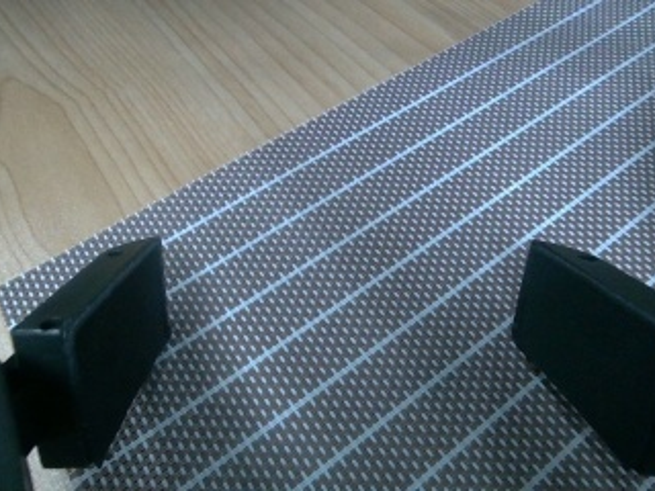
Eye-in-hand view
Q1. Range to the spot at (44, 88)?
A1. Approximately 136 mm.

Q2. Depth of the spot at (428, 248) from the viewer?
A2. 112 mm, roughly.

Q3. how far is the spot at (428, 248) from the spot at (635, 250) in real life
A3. Approximately 51 mm.

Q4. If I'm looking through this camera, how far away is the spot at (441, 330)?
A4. Looks like 102 mm.

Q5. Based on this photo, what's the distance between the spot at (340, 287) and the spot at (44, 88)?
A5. They're about 116 mm apart.

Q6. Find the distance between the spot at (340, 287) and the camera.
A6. It's about 106 mm away.

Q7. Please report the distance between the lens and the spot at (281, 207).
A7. Roughly 116 mm from the viewpoint.

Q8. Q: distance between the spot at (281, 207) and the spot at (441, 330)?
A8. Approximately 50 mm.

